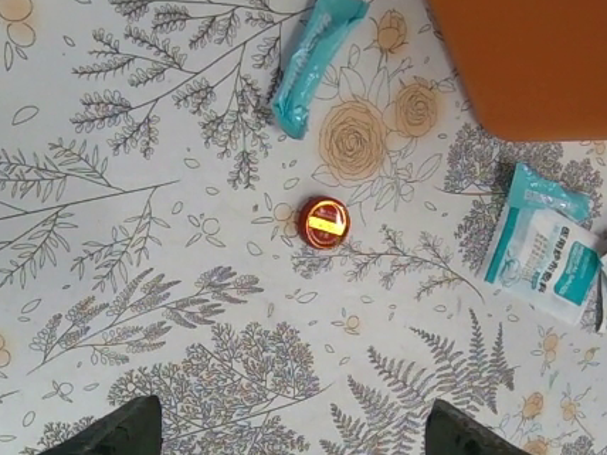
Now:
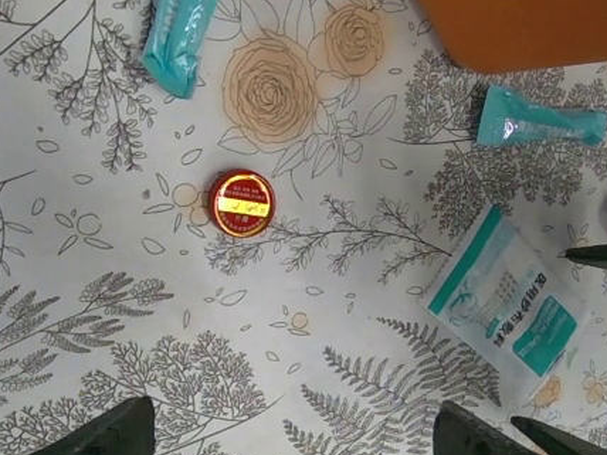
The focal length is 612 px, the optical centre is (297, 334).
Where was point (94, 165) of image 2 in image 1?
[221, 181]
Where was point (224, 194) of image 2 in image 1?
[313, 214]
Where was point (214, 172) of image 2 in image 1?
[306, 197]
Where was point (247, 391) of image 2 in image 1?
[307, 376]
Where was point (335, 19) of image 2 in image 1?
[404, 92]
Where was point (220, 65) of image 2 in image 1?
[320, 117]
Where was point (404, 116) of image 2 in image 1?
[446, 171]
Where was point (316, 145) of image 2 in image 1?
[381, 185]
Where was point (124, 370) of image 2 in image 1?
[218, 346]
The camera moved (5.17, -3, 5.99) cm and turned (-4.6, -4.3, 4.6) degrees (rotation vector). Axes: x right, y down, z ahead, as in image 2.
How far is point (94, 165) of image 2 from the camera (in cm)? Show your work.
Same point in image 1: (221, 181)
Lens distortion: small
Without the rotation = (221, 181) rotated by (4.6, 4.3, -4.6) degrees = (252, 134)
Shift in x = 252 - 94 = 158 px
Pixels from centre = 252 - 297 = -45 px
Depth = (focal length · move right - pixels from centre · move ahead) / shift = (612 · 5.17 - (-45) · 5.99) / 158 = (3164.04 - (-269.55)) / 158 = 3433.59 / 158 = 21.7 cm
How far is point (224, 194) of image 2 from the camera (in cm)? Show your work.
Same point in image 1: (313, 214)
Lens distortion: small
Without the rotation = (313, 214) rotated by (4.6, 4.3, -4.6) degrees = (348, 159)
Shift in x = 348 - 224 = 124 px
Pixels from centre = 348 - 297 = 51 px
Depth = (focal length · move right - pixels from centre · move ahead) / shift = (612 · 5.17 - 51 · 5.99) / 124 = (3164.04 - 305.49) / 124 = 2858.55 / 124 = 23.1 cm
